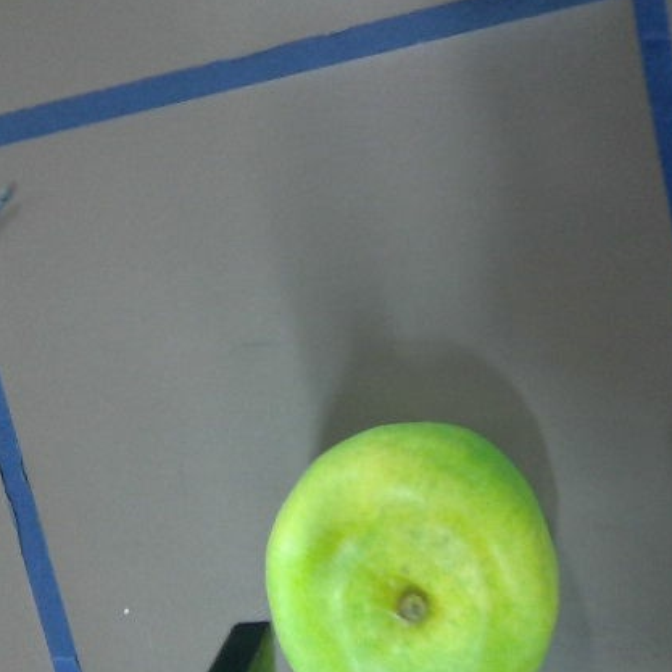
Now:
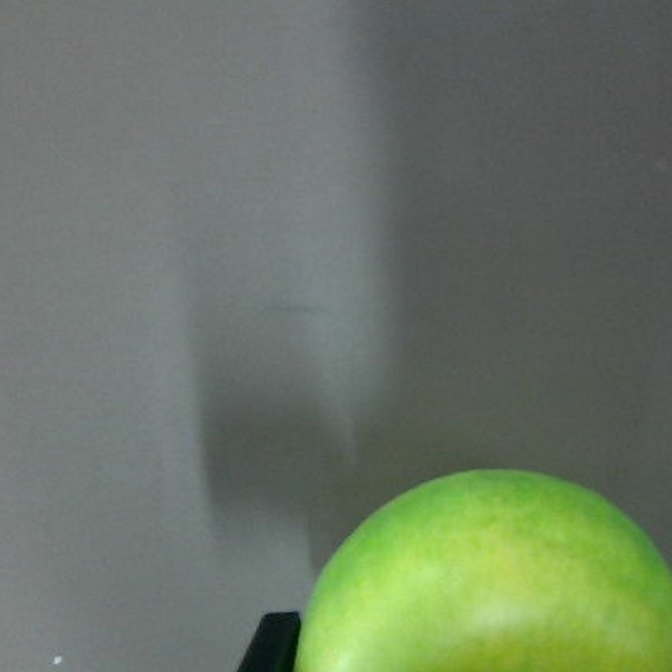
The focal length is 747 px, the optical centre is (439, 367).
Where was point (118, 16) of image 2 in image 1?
[128, 171]
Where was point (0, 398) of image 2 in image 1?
[75, 431]
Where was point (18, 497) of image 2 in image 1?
[91, 498]
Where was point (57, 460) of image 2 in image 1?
[115, 470]
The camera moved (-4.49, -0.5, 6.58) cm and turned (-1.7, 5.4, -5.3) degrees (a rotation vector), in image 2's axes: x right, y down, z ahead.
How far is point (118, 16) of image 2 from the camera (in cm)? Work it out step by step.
In image 1: (128, 171)
Lens distortion: small
With the camera's turn undone = (128, 171) rotated by (1.7, -5.4, 5.3) degrees = (61, 105)
Shift in y = 105 − 16 = 89 px
Pixels from centre = 105 − 367 = -262 px
Depth = (focal length × move down − pixels from centre × move ahead) / shift = (747 × (-0.5) − (-262) × 6.58) / 89 = (-373.5 − (-1723.96)) / 89 = 1350.46 / 89 = 15.2 cm
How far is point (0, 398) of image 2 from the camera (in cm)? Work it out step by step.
In image 1: (75, 431)
Lens distortion: small
With the camera's turn undone = (75, 431) rotated by (1.7, -5.4, 5.3) degrees = (-20, 373)
Shift in y = 373 − 398 = -25 px
Pixels from centre = 373 − 367 = 6 px
Depth = (focal length × move down − pixels from centre × move ahead) / shift = (747 × (-0.5) − 6 × 6.58) / (-25) = (-373.5 − 39.48) / (-25) = -412.98 / (-25) = 16.5 cm
